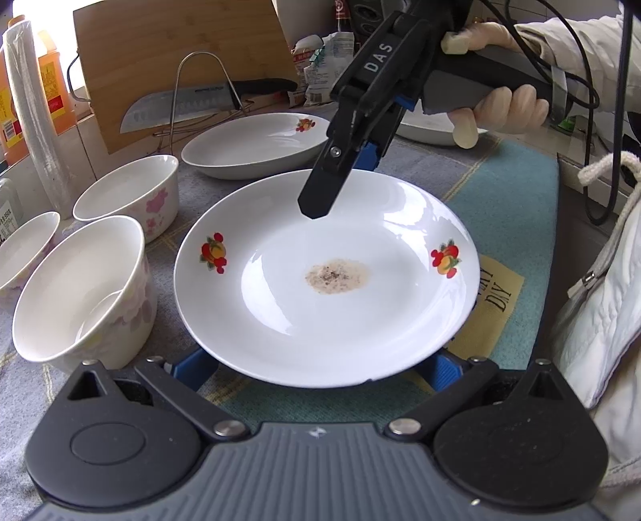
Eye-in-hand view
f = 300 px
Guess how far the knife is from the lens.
about 0.340 m

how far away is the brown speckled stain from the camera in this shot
about 0.183 m

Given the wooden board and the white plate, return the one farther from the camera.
the wooden board

